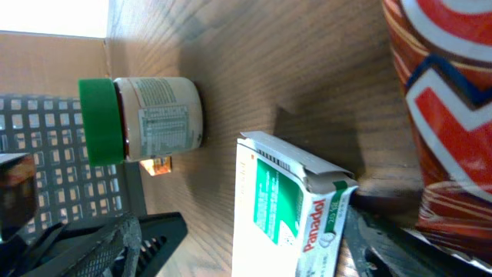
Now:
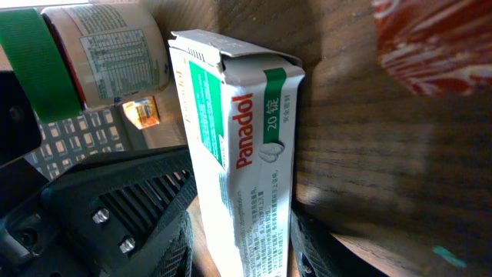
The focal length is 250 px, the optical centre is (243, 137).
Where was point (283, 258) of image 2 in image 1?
out of view
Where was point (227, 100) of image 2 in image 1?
[308, 202]
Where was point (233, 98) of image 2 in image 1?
[313, 202]
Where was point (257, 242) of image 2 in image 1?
out of view
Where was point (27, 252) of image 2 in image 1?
out of view
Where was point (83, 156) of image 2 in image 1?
[78, 186]
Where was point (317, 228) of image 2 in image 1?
on the gripper
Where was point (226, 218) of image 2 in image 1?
out of view
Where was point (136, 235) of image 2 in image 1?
out of view
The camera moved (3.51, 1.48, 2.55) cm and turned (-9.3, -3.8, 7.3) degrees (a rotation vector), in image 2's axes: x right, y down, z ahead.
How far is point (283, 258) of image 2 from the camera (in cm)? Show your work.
Same point in image 1: out of view, so can't triangulate
Estimated depth ≈ 10.4 cm
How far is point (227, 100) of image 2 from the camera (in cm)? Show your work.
Same point in image 1: (308, 202)
Lens distortion: small
Corrected for the turn = (308, 202) rotated by (9.3, 3.8, -7.3) degrees = (329, 151)
Parallax in x = 329 - 227 = 102 px
Pixels from centre = 329 - 243 = 86 px
Depth = (focal length * move right - pixels from centre * move ahead) / parallax = (250 * 3.51 - 86 * 2.55) / 102 = (877.5 - 219.3) / 102 = 658.2 / 102 = 6.5 cm
